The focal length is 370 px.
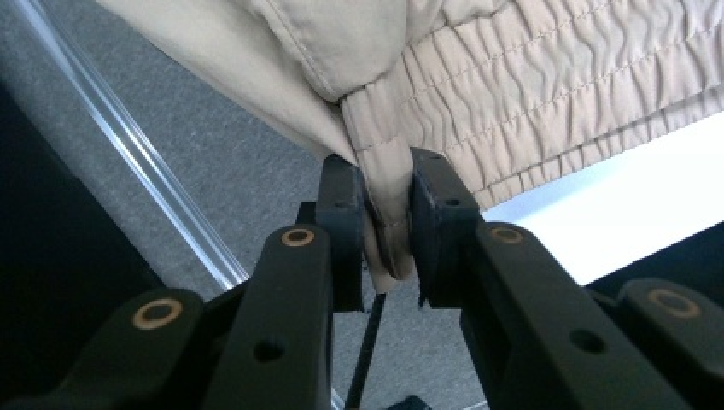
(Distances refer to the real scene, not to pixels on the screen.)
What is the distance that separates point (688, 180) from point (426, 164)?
0.671 ft

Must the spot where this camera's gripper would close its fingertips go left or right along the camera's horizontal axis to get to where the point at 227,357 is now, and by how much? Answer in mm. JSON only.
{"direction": "left", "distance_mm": 23}

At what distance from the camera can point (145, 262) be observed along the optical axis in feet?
3.218

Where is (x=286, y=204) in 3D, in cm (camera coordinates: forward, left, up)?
(89.4, 18.4, 0.3)

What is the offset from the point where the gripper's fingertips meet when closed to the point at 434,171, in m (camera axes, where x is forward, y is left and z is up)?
(-0.009, -0.015, 0.004)

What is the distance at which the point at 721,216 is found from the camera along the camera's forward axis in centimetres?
21.9

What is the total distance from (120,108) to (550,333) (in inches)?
40.47

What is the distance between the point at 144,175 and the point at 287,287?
99.3 centimetres

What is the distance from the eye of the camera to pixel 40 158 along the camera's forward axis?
0.876 metres

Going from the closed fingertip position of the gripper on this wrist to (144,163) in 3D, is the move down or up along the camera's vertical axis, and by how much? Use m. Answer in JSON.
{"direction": "up", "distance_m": 0.098}

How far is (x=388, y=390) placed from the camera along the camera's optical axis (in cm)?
107.2

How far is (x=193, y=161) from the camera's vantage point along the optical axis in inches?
34.73

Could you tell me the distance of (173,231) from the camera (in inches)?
37.07

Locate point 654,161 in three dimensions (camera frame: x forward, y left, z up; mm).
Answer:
(212, -169, 25)

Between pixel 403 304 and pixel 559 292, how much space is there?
0.953 meters

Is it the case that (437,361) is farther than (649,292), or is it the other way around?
(437,361)

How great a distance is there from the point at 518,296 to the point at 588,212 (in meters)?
0.200

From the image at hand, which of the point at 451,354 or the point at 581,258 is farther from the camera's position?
the point at 451,354

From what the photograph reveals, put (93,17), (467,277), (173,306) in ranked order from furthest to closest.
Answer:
1. (93,17)
2. (467,277)
3. (173,306)

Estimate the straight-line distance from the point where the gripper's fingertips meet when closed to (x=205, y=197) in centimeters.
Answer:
88.7

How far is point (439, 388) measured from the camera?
105.7 centimetres

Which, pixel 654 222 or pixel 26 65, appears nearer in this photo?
pixel 654 222

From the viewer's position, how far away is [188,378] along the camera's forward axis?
0.179 ft

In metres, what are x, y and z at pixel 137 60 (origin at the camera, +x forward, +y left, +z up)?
(0.830, 0.507, 0.327)

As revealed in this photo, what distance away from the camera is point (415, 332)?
1.002m

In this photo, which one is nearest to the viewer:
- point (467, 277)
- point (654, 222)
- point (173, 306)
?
point (173, 306)

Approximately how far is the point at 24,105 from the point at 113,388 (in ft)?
3.800
